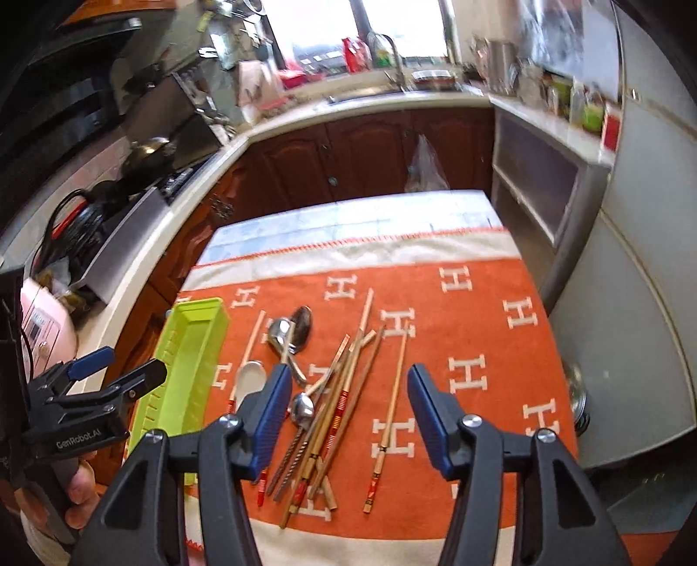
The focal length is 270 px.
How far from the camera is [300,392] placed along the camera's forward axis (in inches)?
12.48

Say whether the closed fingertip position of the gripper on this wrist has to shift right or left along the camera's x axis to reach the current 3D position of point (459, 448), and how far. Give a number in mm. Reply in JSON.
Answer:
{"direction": "right", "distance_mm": 34}

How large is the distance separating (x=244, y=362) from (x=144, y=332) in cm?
34.3

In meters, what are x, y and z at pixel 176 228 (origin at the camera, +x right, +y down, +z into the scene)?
(-0.459, -0.189, 0.581)

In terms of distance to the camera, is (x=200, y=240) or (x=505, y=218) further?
(x=505, y=218)

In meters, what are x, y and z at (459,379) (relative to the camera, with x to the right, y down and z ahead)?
(0.128, 0.092, 0.283)

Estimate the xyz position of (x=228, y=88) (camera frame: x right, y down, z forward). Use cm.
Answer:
(-57.6, -100.9, 87.0)

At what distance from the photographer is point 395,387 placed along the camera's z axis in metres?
0.293

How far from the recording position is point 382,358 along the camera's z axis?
1.057 feet

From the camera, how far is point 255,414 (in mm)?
83

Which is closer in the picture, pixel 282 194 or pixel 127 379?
pixel 127 379

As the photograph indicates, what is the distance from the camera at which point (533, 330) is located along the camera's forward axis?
292 millimetres

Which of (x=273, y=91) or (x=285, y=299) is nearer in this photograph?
(x=285, y=299)

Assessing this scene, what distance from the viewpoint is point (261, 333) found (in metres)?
0.388

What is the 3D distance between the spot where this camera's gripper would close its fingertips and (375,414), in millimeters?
180

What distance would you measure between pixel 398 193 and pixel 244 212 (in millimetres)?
709

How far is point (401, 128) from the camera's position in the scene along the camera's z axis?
934 millimetres

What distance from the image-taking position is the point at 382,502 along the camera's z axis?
0.706 feet

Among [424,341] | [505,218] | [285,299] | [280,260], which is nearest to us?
[424,341]

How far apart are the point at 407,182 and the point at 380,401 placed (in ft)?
3.603

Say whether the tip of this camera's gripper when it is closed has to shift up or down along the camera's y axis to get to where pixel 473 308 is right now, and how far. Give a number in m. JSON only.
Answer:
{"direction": "up", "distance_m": 0.025}

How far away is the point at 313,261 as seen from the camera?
18.10 inches

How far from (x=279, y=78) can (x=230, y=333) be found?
5.098 feet

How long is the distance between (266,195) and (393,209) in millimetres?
853

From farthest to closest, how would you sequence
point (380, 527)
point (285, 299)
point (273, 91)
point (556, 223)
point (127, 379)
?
point (273, 91) > point (556, 223) > point (285, 299) > point (380, 527) > point (127, 379)

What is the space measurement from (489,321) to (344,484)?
0.879ft

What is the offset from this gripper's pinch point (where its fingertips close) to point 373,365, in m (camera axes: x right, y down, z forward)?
(0.029, 0.044, 0.191)
